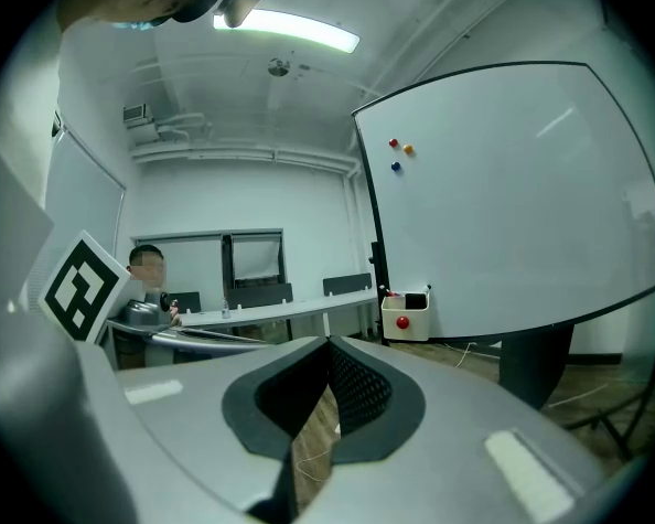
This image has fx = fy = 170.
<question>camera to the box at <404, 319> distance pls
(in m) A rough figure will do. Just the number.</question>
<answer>0.4</answer>
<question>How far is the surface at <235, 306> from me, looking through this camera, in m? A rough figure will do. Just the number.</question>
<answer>1.9</answer>
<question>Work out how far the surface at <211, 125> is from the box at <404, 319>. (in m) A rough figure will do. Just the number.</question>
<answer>2.9</answer>
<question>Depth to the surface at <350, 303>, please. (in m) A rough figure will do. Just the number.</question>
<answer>1.8</answer>
